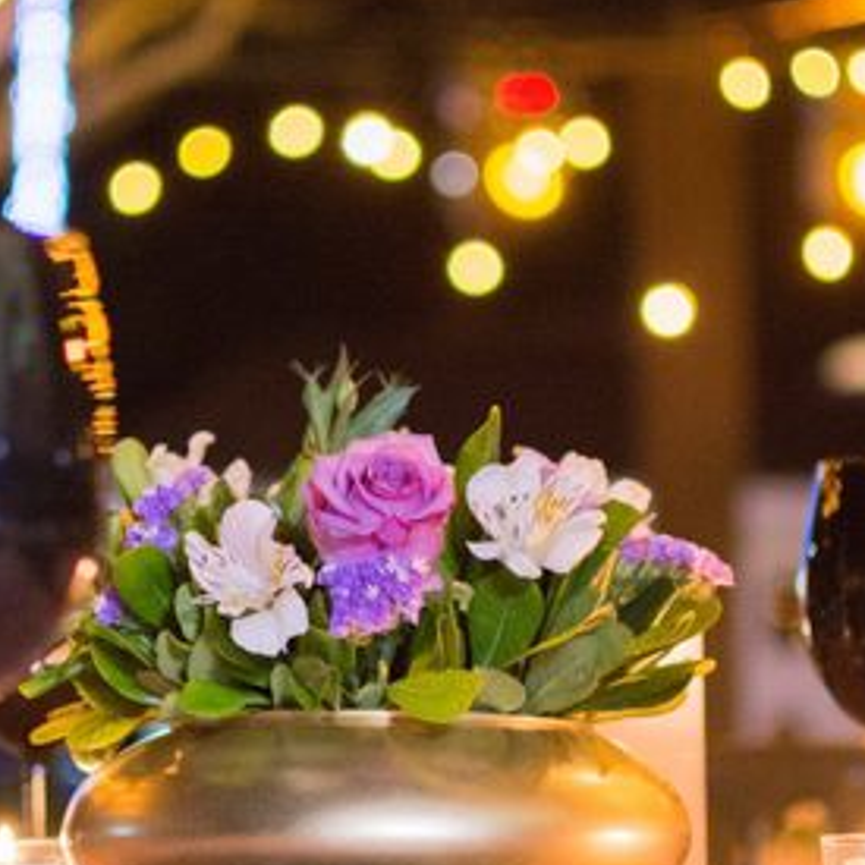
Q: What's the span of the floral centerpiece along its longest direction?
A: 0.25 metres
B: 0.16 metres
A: A
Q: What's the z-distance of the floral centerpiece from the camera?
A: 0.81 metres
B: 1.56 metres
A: B
